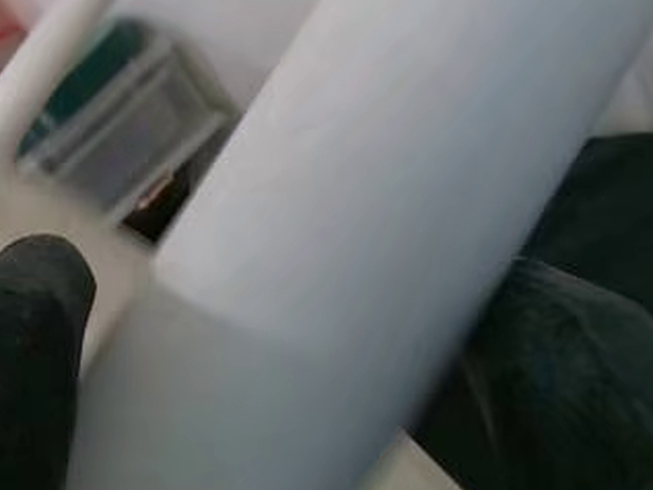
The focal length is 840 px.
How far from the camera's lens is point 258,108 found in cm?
9.5

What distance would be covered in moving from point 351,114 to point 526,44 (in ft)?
0.061

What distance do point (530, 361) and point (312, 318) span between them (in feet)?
0.066

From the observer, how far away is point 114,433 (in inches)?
3.36

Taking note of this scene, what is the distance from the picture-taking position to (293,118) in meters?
0.089

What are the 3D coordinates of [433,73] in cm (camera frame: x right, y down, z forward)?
(1.1, -1.7, 8.4)

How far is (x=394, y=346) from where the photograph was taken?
0.276 feet

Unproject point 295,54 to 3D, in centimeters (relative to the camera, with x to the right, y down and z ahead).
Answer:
(-0.3, -2.1, 9.2)

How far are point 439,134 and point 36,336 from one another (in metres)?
0.044

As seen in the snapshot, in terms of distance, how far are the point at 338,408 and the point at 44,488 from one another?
2.8 cm

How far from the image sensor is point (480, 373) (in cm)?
8.8

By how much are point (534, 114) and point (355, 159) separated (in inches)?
0.74

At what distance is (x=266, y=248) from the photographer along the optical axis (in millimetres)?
86

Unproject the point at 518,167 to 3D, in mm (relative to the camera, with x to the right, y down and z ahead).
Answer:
(19, -8, 88)

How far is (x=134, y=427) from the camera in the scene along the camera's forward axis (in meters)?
0.085

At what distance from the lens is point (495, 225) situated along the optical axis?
0.290ft

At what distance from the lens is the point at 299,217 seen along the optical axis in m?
0.085

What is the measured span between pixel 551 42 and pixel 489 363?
3.2 cm
